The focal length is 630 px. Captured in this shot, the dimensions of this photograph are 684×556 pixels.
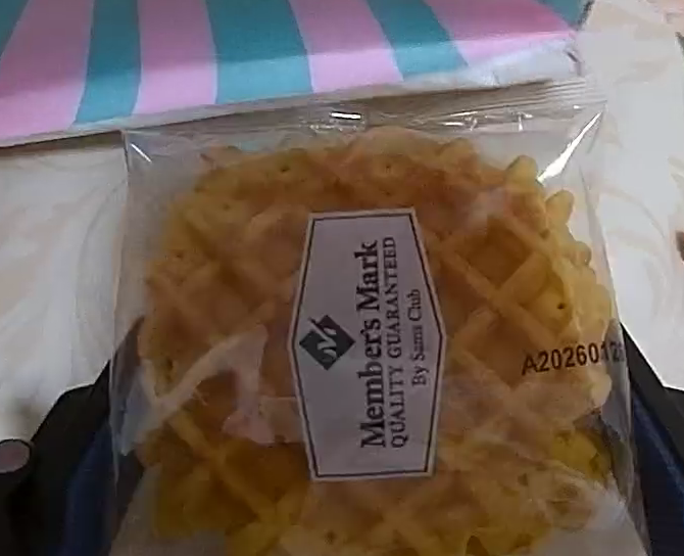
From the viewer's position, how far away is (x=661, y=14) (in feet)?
0.51

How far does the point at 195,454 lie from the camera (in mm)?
90

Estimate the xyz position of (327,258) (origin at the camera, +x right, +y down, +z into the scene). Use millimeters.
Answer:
(-2, -3, 99)

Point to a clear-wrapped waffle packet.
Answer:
(363,367)

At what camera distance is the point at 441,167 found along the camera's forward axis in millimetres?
110

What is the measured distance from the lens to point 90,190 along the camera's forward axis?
152 mm

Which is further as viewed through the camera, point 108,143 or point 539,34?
point 108,143

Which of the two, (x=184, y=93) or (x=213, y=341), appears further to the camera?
(x=184, y=93)

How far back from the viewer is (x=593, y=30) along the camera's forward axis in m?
0.15

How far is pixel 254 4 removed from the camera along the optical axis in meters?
0.12

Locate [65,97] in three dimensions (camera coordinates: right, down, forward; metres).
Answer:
(-0.069, -0.042, 0.140)

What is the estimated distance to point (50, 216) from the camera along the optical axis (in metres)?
0.15

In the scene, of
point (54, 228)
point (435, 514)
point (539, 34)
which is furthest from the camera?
point (54, 228)

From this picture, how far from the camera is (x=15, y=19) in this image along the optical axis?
11.0 centimetres

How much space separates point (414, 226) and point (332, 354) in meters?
0.02

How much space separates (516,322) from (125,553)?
0.327ft

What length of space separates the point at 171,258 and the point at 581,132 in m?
0.10

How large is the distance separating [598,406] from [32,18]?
127 millimetres
